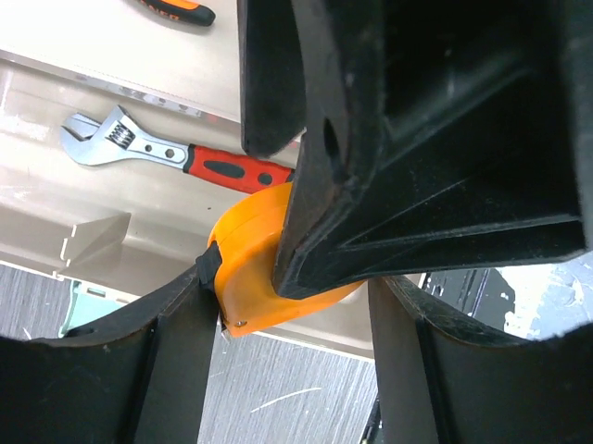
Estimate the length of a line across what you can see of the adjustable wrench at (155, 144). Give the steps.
Actual span ~ 21.8 cm
Edges: (61, 128), (289, 168)
Span in the image = sqrt((289 - 61)**2 + (168 - 128)**2) = 231 px
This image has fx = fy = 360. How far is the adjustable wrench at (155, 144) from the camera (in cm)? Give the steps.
Distance = focal length * actual span / span in the image = 360 * 21.8 / 231 = 34.0 cm
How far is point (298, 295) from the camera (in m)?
0.11
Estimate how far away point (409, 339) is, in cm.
9.1
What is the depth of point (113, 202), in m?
0.36
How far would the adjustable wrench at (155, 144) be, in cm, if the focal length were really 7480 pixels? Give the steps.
Distance = focal length * actual span / span in the image = 7480 * 21.8 / 231 = 705.9 cm
